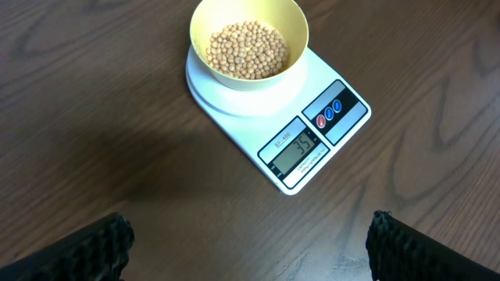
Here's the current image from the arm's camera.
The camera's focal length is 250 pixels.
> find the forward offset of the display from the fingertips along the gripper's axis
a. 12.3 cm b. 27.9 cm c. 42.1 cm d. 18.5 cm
d
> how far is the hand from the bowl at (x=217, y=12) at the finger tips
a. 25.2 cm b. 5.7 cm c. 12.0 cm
a
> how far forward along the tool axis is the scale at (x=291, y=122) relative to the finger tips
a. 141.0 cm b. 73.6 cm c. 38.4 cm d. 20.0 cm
d
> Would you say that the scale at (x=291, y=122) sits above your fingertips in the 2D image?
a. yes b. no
a
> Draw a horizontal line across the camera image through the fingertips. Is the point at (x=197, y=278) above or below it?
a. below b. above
a
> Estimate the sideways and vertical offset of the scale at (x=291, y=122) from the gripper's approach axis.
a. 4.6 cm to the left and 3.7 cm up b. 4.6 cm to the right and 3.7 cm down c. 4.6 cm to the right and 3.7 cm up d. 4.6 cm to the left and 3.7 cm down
b
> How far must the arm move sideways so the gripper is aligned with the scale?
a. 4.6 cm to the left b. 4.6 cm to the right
b
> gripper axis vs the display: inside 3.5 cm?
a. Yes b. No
b
